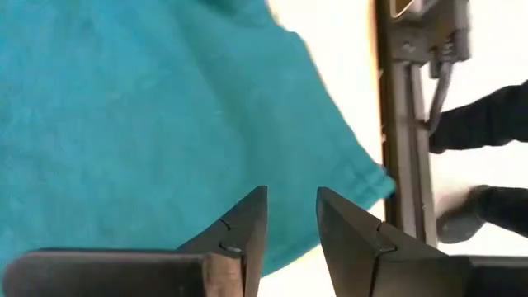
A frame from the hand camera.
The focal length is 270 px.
### Under 220 mm from my fingertips to the cloth seen at (169, 111)?
Yes

